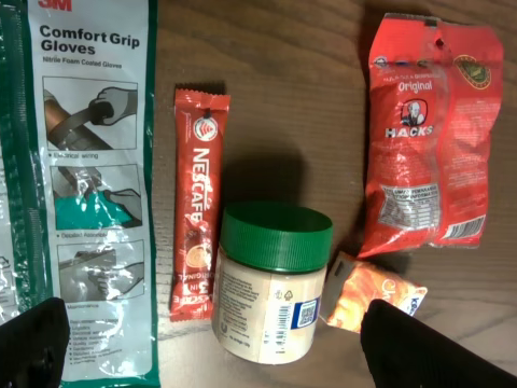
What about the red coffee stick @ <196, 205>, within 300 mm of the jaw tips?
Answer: Yes.
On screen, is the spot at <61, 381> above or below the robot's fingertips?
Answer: Below.
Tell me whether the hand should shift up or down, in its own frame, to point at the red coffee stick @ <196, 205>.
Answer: Down.
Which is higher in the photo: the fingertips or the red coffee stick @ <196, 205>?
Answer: The red coffee stick @ <196, 205>.
